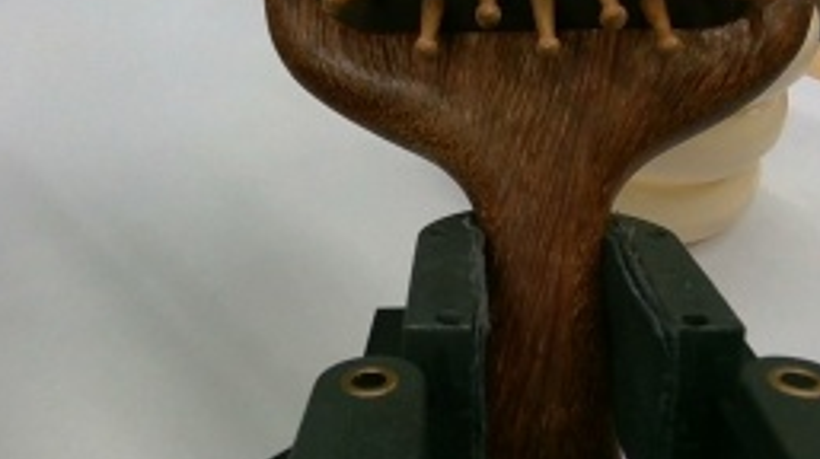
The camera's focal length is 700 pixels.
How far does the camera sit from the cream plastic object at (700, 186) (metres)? 0.267m.
